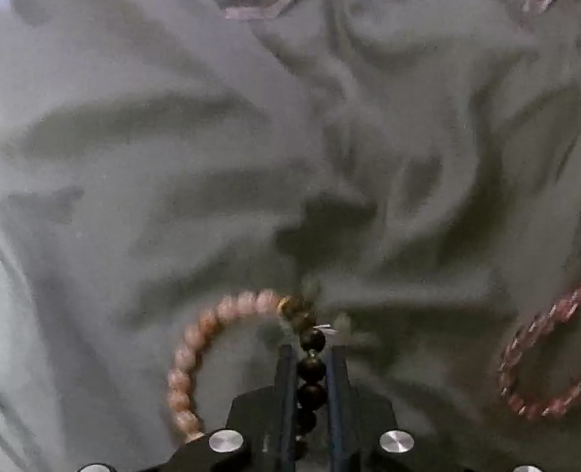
The spot at pixel column 239, row 330 or the grey duvet at pixel column 111, row 148, which one's closer? Not visible? Then just say "skip".
That would be the spot at pixel column 239, row 330.
If I'm looking through this camera, how far away is the spot at pixel column 84, row 211?
It's 162 millimetres away.
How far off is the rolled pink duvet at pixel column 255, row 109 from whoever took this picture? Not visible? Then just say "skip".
skip
